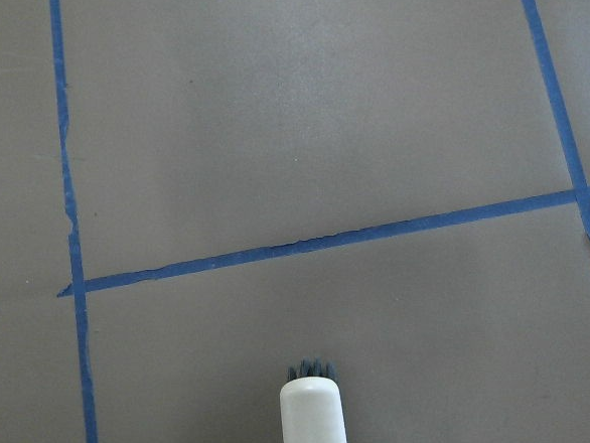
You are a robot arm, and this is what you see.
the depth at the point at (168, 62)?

40.4 cm

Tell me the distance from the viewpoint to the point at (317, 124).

38.2 cm

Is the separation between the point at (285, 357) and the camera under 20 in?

yes

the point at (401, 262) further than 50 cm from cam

no

